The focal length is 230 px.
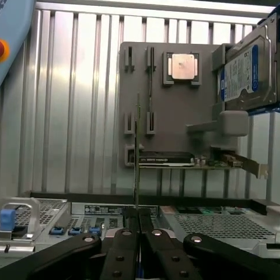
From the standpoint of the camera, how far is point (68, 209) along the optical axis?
0.348 m

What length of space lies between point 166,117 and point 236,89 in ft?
0.380

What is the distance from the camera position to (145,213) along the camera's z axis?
142 millimetres

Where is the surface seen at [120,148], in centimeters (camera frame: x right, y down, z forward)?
(-3.5, 1.5, 39.3)

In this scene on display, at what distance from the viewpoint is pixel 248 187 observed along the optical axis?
420 mm

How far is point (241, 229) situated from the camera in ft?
0.968

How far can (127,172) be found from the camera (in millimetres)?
397

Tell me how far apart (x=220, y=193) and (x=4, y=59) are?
1.377 feet

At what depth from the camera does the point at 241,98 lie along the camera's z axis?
1.068 ft

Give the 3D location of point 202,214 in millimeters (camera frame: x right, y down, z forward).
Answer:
(94, 113, 353)

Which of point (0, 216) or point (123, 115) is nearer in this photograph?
point (0, 216)

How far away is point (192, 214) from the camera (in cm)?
35.0

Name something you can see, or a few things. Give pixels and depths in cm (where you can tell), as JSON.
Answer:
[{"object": "dark expansion card", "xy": [168, 158], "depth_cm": 32.3}, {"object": "ram", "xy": [136, 146]}, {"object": "grey holder", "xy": [174, 117], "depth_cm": 39.9}]

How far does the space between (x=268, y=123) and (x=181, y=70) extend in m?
0.188

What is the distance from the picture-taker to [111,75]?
0.398 metres

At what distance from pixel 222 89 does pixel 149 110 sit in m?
0.124

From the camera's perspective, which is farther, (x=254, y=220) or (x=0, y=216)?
(x=254, y=220)

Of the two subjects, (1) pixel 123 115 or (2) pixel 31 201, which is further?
(1) pixel 123 115
